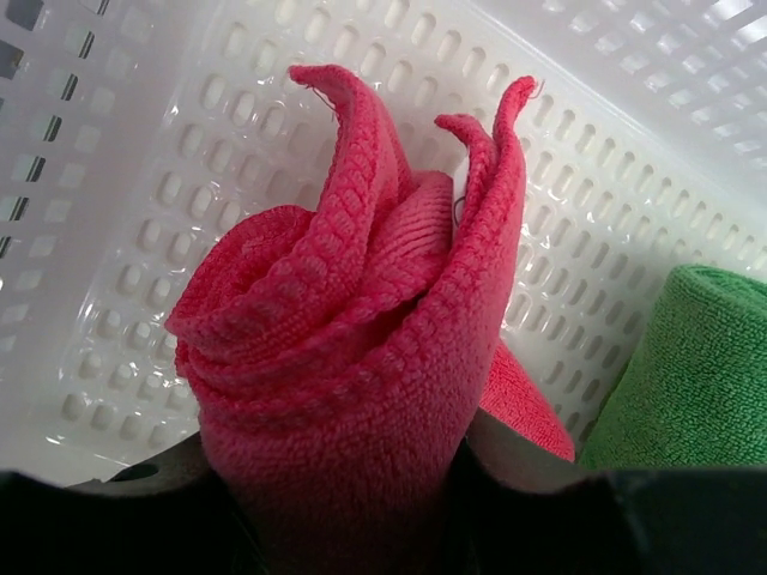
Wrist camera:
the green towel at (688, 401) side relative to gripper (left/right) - Right
